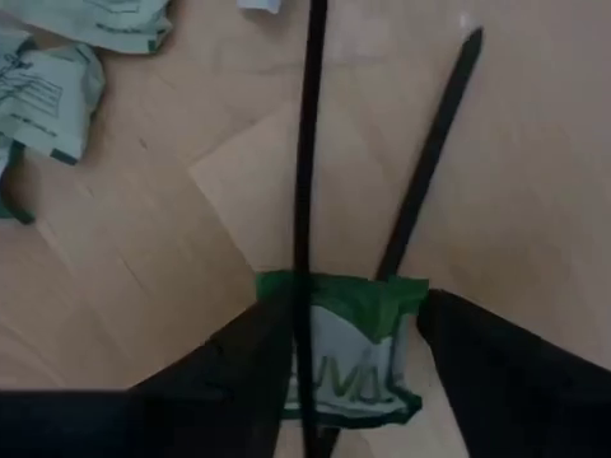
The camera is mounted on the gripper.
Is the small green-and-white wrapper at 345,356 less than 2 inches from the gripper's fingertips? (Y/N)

Y

